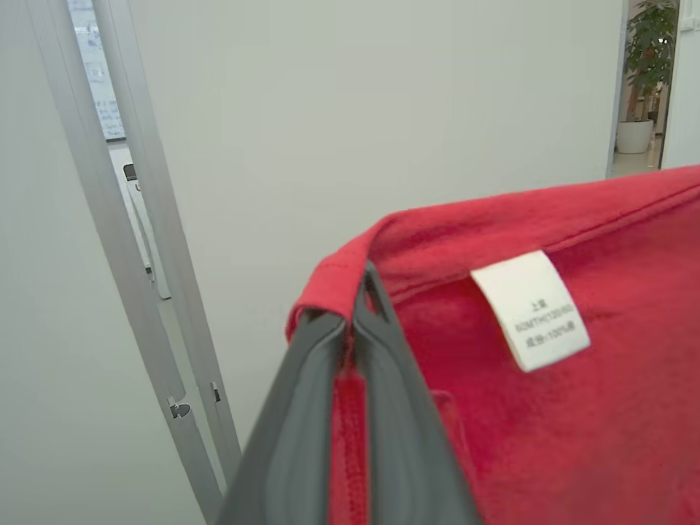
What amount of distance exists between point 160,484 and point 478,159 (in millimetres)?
712

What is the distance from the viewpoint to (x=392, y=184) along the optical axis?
0.551m

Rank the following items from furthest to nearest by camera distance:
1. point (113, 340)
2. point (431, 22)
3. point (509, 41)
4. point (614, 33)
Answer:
point (614, 33), point (509, 41), point (431, 22), point (113, 340)

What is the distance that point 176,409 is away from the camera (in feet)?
1.575

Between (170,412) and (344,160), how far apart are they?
425mm

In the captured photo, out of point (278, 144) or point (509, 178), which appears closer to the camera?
point (278, 144)

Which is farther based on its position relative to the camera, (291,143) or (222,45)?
(291,143)

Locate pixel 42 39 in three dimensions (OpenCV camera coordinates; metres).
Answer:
(-0.290, -0.211, 0.304)

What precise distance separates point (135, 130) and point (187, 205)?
0.317 feet

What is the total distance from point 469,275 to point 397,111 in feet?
1.407

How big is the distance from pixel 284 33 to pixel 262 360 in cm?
44.3

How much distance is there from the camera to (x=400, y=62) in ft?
1.637

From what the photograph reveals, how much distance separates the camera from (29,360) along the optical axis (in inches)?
14.69

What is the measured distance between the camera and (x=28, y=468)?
40.0 centimetres

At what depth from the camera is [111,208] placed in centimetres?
36.4

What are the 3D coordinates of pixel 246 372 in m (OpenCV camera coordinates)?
(-0.152, 0.161, 0.519)

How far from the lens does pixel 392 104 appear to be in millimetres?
512

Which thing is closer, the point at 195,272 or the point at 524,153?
the point at 195,272

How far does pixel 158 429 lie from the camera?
473mm

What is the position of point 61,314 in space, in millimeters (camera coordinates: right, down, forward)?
(-321, 58, 378)

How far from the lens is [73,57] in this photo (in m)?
0.320

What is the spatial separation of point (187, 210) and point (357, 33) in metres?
0.321

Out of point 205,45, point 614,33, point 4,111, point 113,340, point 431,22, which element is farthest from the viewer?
point 614,33
